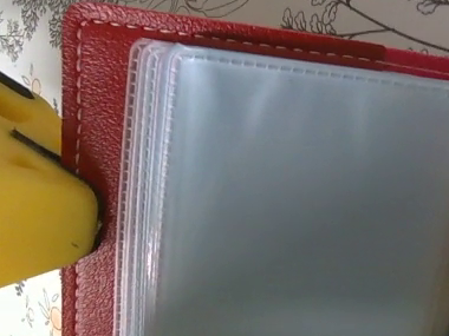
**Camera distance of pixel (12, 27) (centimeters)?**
21.7 centimetres.

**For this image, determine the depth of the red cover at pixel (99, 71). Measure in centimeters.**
9.0 centimetres.

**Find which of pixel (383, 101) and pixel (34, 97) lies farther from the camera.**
Pixel (34, 97).

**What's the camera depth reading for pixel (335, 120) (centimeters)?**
7.5 centimetres.

